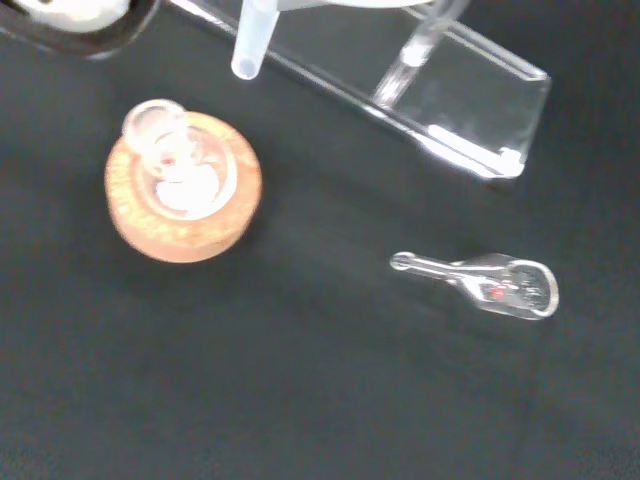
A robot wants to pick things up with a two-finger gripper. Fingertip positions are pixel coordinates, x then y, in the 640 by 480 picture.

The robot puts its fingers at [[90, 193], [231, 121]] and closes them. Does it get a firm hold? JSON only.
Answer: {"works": true}

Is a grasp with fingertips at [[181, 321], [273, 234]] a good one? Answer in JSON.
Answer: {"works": false, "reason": "slips"}

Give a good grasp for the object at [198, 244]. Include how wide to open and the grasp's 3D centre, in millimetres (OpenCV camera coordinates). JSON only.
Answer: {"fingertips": [[123, 89], [245, 229]], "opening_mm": 90, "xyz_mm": [-67, -39, 294]}

